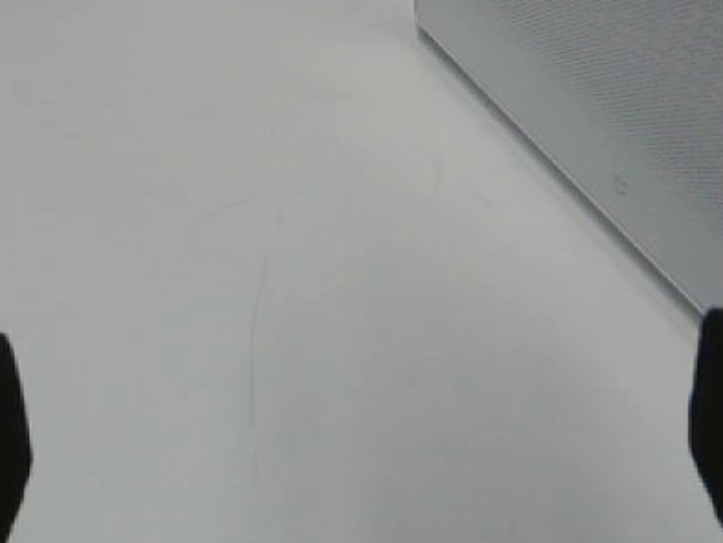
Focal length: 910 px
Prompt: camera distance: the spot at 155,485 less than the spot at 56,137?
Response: yep

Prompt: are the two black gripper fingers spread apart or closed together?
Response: spread apart

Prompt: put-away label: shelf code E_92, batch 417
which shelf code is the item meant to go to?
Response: E_92

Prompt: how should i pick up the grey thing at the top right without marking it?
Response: hold it gently by the edges

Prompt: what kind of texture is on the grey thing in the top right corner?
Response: rows of tiny dots

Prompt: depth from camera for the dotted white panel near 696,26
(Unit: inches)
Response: Approximately 13.0 inches.

